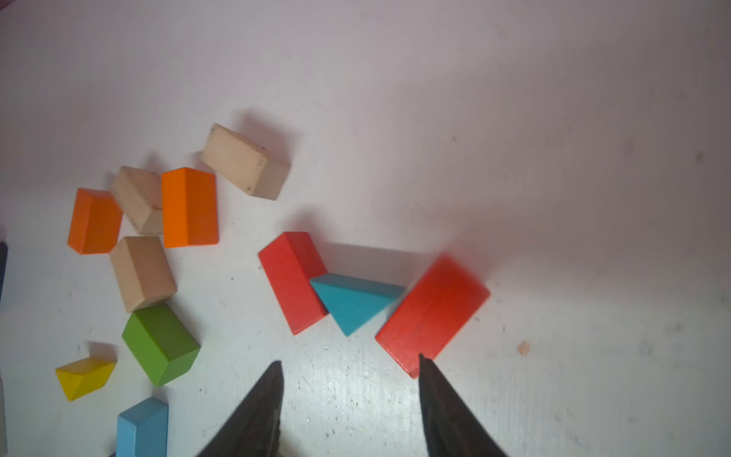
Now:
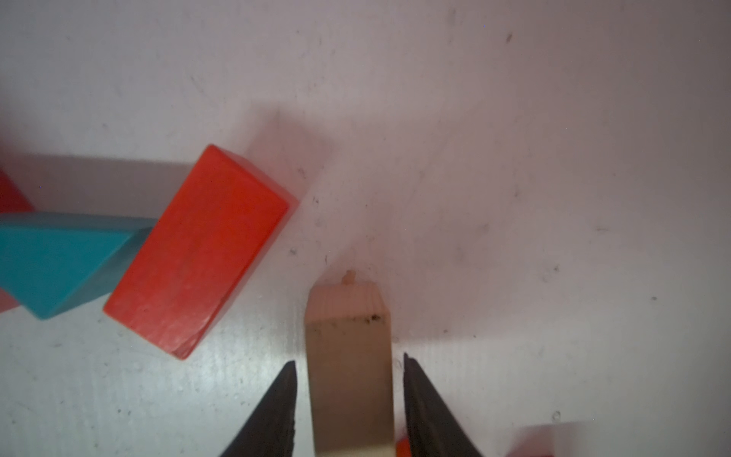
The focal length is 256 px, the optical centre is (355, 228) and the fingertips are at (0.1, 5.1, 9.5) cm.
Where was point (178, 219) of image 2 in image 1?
[420, 295]
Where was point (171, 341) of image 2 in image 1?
[409, 365]
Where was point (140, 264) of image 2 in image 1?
[397, 316]
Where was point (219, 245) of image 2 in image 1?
[443, 313]
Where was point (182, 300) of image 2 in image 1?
[418, 342]
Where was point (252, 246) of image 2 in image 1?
[464, 317]
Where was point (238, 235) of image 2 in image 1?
[455, 309]
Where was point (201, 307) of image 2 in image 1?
[429, 348]
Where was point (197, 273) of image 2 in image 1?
[429, 327]
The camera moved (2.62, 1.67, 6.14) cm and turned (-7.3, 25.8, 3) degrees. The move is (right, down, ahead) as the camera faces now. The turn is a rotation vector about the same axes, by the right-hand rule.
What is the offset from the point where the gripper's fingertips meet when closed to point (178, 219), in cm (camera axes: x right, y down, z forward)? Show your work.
In image 1: (420, 295)
Lens distortion: small
Corrected for the turn = (420, 295) rotated by (7.3, -25.8, -3) degrees = (305, 260)
Parallax in x = 305 - 178 = 127 px
Pixels from centre = 305 - 355 = -50 px
Depth = (focal length * move right - pixels from centre * move ahead) / parallax = (256 * 2.62 - (-50) * 6.14) / 127 = (670.72 - (-307)) / 127 = 977.72 / 127 = 7.7 cm
Right of the camera = (x - centre x) * depth / focal length = (178 - 355) * 7.7 / 256 = -5.3 cm
Down from the camera = (y - centre y) * depth / focal length = (219 - 228) * 7.7 / 256 = -0.3 cm
Offset = (right, down, depth) - fingertips = (-5.3, -0.3, 7.7) - (0.1, 5.1, 9.5) = (-5.4, -5.4, -1.8) cm
Between the fingers? no
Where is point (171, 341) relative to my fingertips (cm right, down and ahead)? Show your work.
In image 1: (409, 365)
Lens distortion: small
Corrected for the turn = (409, 365) rotated by (7.3, -25.8, -3) degrees = (298, 326)
Parallax in x = 298 - 171 = 127 px
Pixels from centre = 298 - 355 = -57 px
Depth = (focal length * move right - pixels from centre * move ahead) / parallax = (256 * 2.62 - (-57) * 6.14) / 127 = (670.72 - (-349.98)) / 127 = 1020.7 / 127 = 8.0 cm
Right of the camera ~ -5.7 cm
Down from the camera ~ 3.3 cm
Offset = (right, down, depth) - fingertips = (-5.7, 3.3, 8.0) - (0.1, 5.1, 9.5) = (-5.8, -1.8, -1.5) cm
Between the fingers? no
